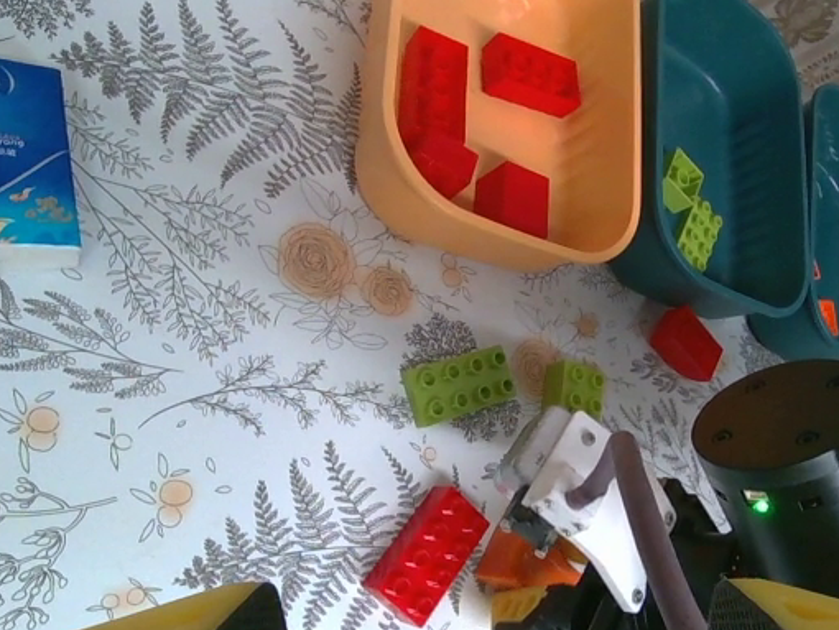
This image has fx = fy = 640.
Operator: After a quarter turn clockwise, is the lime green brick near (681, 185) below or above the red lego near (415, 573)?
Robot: below
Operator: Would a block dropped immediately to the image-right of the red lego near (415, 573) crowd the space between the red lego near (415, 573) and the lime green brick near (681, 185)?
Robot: yes
